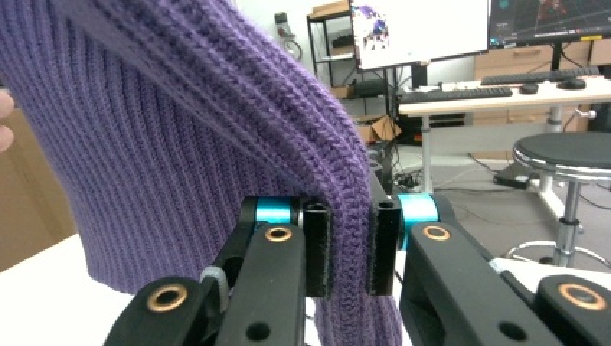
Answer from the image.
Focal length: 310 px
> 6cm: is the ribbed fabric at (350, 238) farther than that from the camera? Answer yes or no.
yes
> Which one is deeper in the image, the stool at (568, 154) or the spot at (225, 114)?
the stool at (568, 154)
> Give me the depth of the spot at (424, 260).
6.6cm
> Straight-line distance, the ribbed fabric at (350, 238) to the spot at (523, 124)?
180.6cm
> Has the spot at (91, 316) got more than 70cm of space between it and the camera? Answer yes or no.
no
